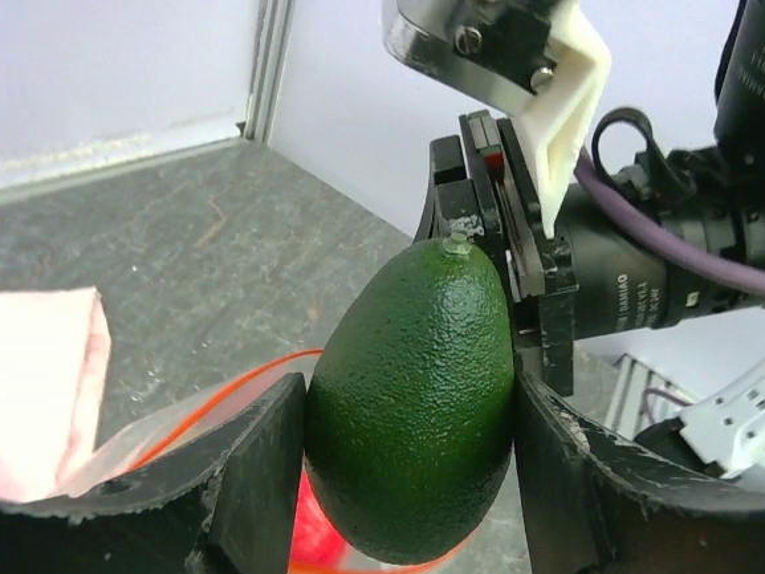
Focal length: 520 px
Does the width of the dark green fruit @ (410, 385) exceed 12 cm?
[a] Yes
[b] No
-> b
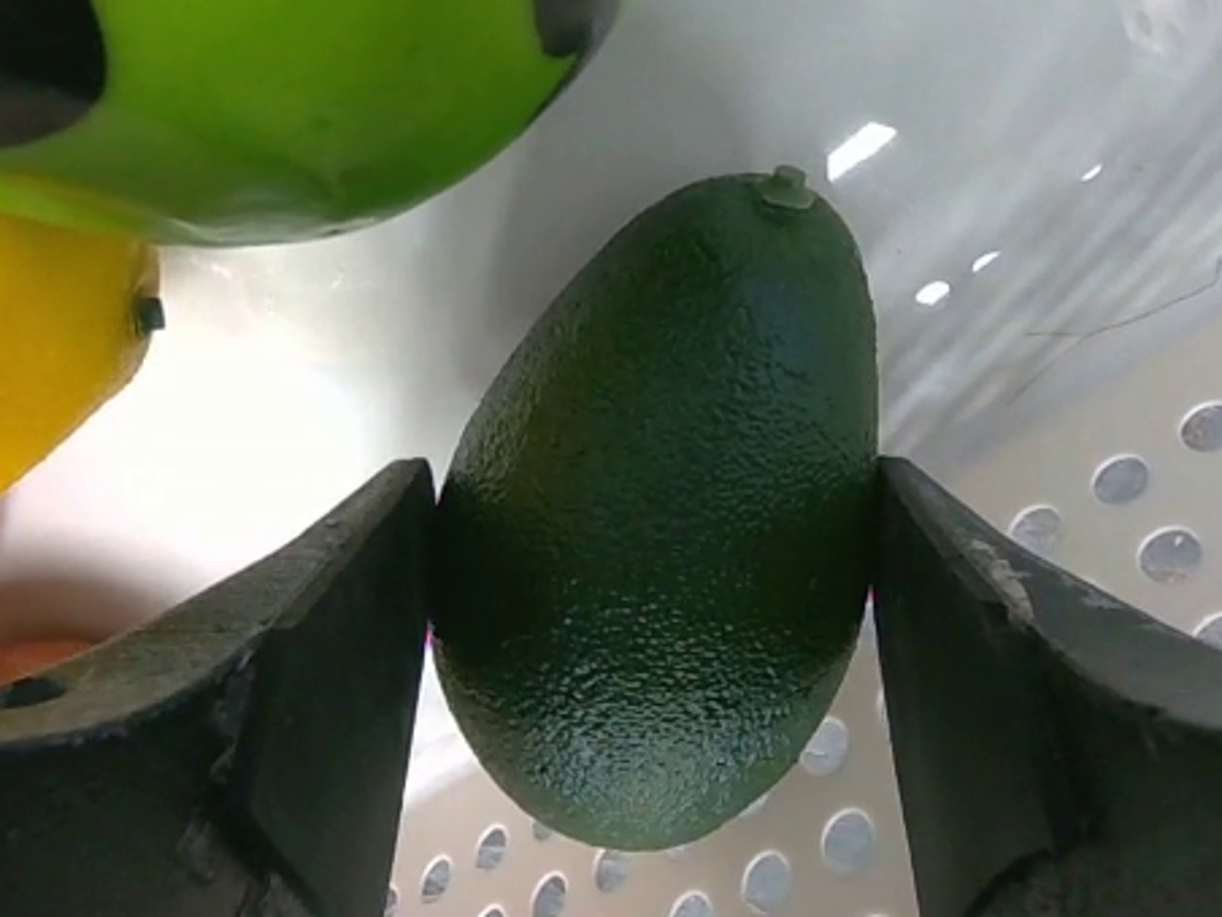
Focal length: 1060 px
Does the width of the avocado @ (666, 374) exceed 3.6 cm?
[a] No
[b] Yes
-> b
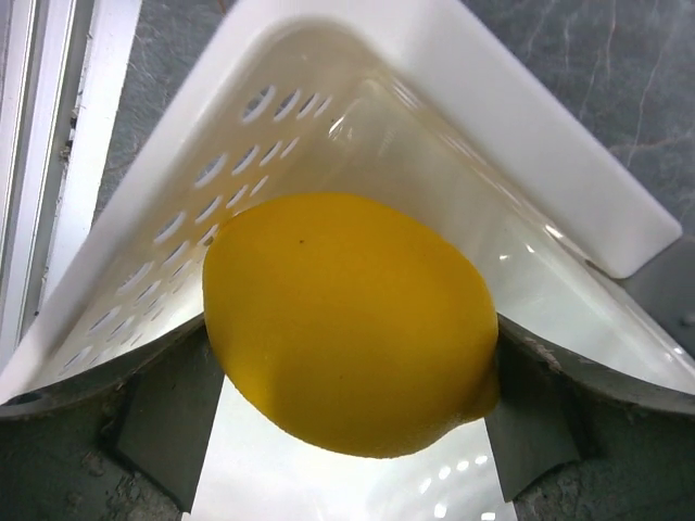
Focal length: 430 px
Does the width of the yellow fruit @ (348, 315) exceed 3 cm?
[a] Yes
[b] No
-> a
